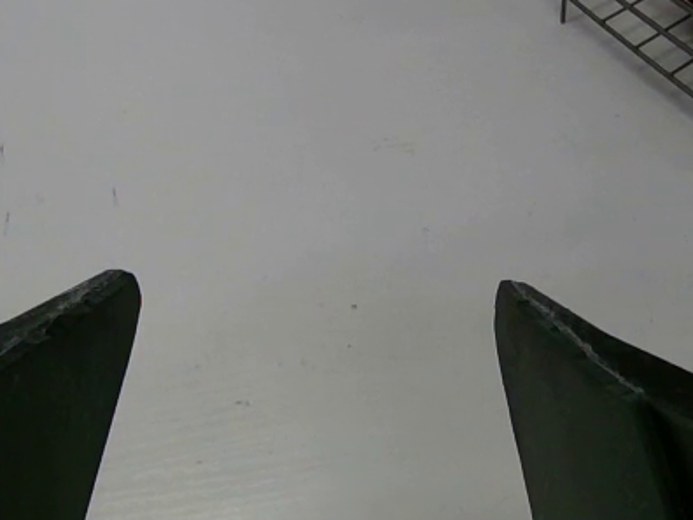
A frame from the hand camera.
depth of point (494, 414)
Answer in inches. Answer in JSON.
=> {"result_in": 13.5}
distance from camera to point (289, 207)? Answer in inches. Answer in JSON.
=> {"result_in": 15.9}
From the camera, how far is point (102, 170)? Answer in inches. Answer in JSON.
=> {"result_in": 16.4}
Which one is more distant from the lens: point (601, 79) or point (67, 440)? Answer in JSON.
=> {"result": "point (601, 79)"}
